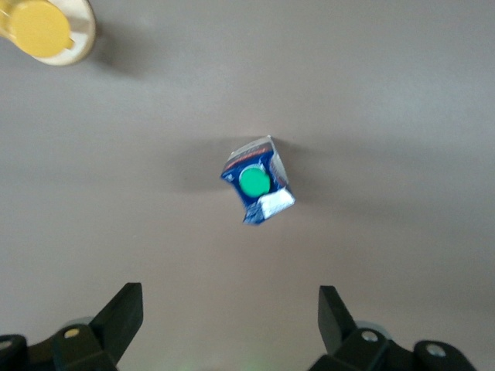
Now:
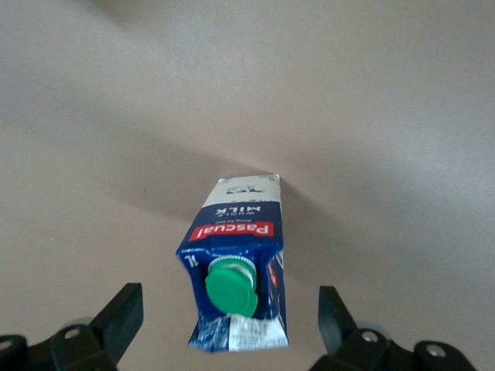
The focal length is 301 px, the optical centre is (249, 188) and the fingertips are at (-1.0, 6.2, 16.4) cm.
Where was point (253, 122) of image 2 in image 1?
[240, 107]
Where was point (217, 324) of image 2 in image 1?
[255, 207]
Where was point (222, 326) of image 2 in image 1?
[257, 206]
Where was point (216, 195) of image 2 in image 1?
[233, 155]
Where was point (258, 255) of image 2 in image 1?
[263, 161]
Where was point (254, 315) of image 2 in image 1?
[270, 191]
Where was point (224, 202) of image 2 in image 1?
[238, 154]
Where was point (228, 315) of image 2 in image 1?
[258, 198]
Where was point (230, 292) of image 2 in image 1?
[254, 181]
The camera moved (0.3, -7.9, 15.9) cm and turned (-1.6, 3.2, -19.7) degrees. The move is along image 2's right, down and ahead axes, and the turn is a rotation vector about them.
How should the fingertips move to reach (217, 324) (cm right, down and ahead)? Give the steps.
Same point in image 1: (255, 207)
Lens distortion: small
Without the rotation = (255, 207) rotated by (1.6, -3.2, 19.7) degrees = (233, 197)
Disparity in y = 197 - 324 = -127 px
Pixels from centre = 197 - 188 = 9 px
Depth = (focal length * move down - pixels from centre * move ahead) / disparity = (301 * (-7.9) - 9 * 15.9) / (-127) = (-2377.9 - 143.1) / (-127) = -2521 / (-127) = 19.9 cm
Right of the camera = (x - centre x) * depth / focal length = (217 - 249) * 19.9 / 301 = -2.1 cm
Down from the camera = (y - centre y) * depth / focal length = (324 - 188) * 19.9 / 301 = 9.0 cm
From the fingertips = (right, down, depth) - fingertips = (-2.1, 9.0, 19.9) - (-1.0, 6.2, 16.4) = (-1.1, 2.8, 3.5) cm
Between the fingers? no
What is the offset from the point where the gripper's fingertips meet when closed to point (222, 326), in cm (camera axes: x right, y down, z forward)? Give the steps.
Same point in image 1: (257, 206)
Lens distortion: small
Without the rotation = (257, 206) rotated by (1.6, -3.2, 19.7) degrees = (235, 197)
Disparity in y = 197 - 326 = -129 px
Pixels from centre = 197 - 188 = 9 px
Depth = (focal length * move down - pixels from centre * move ahead) / disparity = (301 * (-7.9) - 9 * 15.9) / (-129) = (-2377.9 - 143.1) / (-129) = -2521 / (-129) = 19.5 cm
Right of the camera = (x - centre x) * depth / focal length = (222 - 249) * 19.5 / 301 = -1.7 cm
Down from the camera = (y - centre y) * depth / focal length = (326 - 188) * 19.5 / 301 = 8.9 cm
From the fingertips = (right, down, depth) - fingertips = (-1.7, 8.9, 19.5) - (-1.0, 6.2, 16.4) = (-0.7, 2.7, 3.1) cm
Between the fingers? no
